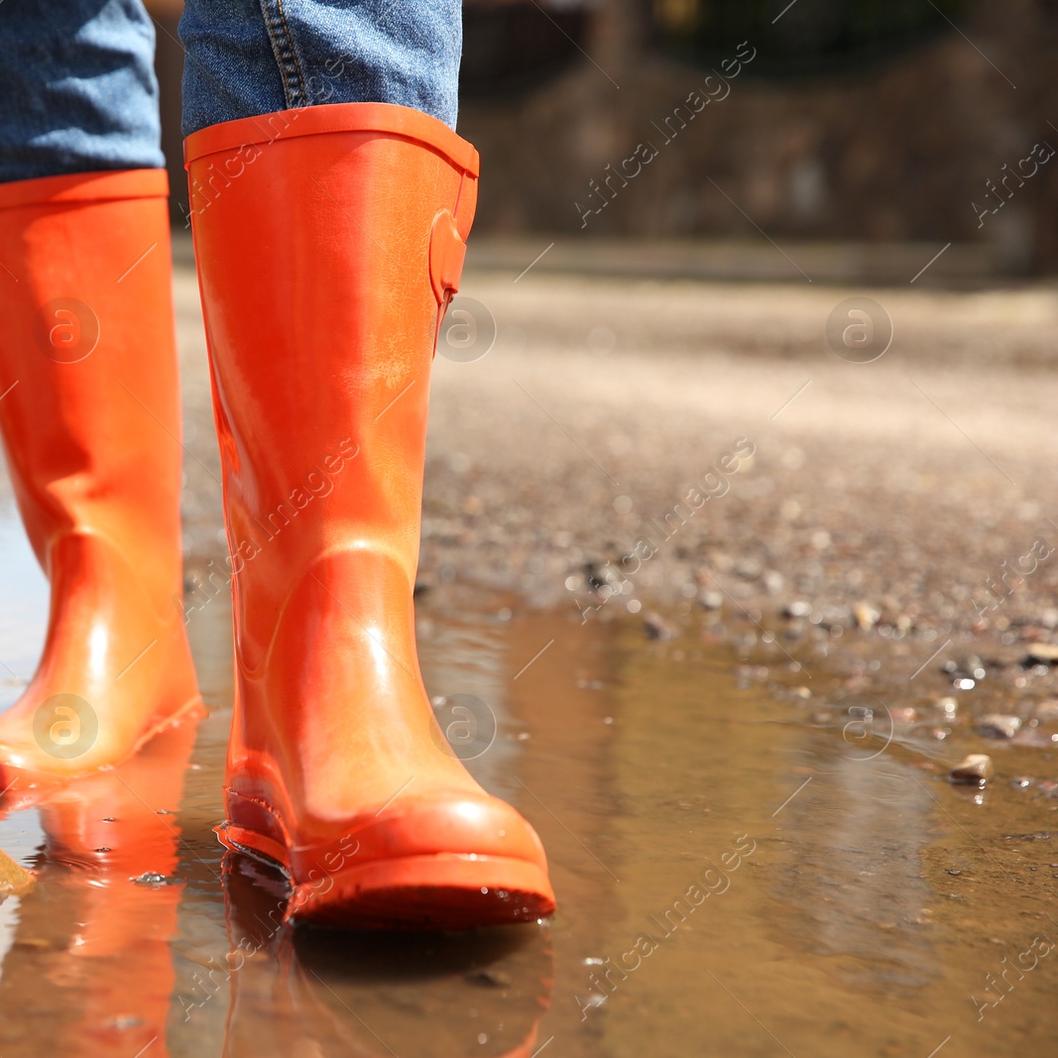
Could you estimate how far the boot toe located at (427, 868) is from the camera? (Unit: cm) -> In camera coordinates, the boot toe located at (427, 868) has a depth of 90.5 cm.
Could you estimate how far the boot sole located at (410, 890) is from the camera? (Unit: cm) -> In camera coordinates, the boot sole located at (410, 890) has a depth of 90.6 cm.
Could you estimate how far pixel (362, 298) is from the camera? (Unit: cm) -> In camera coordinates, pixel (362, 298) has a depth of 99.1 cm.
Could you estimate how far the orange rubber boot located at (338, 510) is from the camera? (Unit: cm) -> In camera coordinates, the orange rubber boot located at (338, 510) has a depth of 99.7 cm.
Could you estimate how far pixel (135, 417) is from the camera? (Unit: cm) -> In camera coordinates, pixel (135, 417) has a depth of 119.3 cm.
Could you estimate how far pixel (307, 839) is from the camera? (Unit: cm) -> In camera coordinates, pixel (307, 839) has a depth of 95.0 cm.
